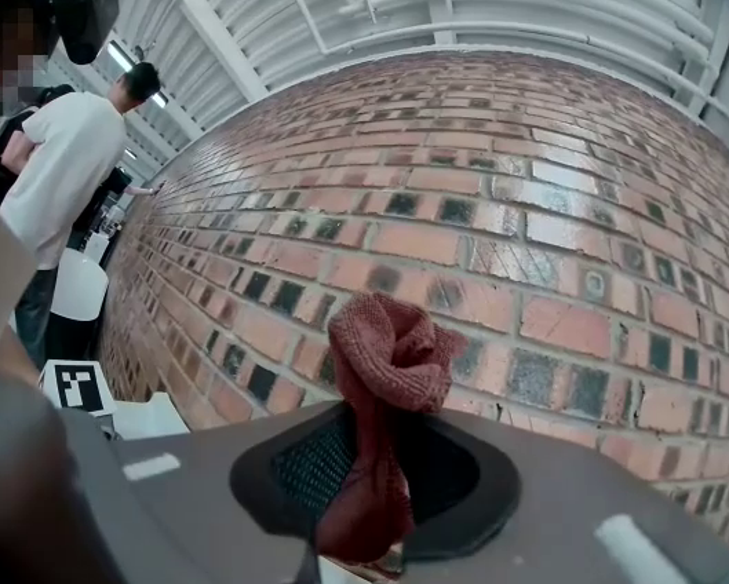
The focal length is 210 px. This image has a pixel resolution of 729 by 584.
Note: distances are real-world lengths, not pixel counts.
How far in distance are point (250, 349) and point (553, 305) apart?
15.85 inches

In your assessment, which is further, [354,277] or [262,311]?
[262,311]

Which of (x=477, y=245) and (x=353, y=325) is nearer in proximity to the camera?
(x=353, y=325)

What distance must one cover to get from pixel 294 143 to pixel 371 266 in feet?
1.681

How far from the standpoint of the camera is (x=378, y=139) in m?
0.385

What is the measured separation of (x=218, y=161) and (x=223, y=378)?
0.994m

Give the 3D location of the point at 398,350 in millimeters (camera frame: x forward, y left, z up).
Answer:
(91, -15, -27)

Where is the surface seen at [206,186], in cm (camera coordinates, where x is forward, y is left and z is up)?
(69.1, 64.0, 42.2)

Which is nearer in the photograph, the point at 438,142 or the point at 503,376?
the point at 503,376

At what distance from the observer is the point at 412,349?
0.090 m

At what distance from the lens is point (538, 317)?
0.176 m

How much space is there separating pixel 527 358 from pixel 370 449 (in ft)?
0.587

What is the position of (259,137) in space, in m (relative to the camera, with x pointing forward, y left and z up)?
(0.689, 0.428, 0.617)

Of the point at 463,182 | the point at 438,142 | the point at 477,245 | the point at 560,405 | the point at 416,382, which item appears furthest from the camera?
the point at 438,142

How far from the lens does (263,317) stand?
30.5 cm

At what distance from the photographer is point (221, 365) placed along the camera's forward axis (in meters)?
0.303

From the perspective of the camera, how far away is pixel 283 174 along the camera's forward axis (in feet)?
1.504

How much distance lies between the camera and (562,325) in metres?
0.162

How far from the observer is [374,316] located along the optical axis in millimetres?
95

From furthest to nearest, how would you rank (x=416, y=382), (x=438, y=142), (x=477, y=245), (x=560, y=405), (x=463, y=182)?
1. (x=438, y=142)
2. (x=463, y=182)
3. (x=477, y=245)
4. (x=560, y=405)
5. (x=416, y=382)

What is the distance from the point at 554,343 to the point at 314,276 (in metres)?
0.308

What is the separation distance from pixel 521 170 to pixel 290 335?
42.5 cm

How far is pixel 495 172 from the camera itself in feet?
0.851
